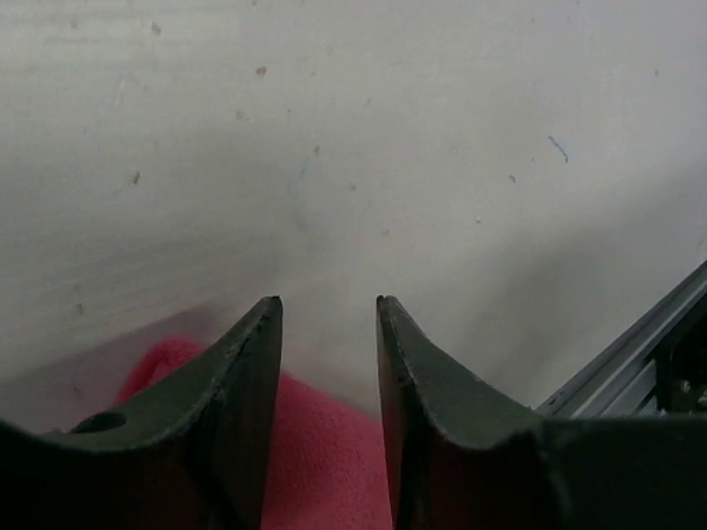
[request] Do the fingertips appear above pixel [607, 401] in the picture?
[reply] Yes
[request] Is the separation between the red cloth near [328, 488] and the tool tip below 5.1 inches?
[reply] Yes
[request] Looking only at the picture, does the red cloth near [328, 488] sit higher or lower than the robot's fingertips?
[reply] Lower
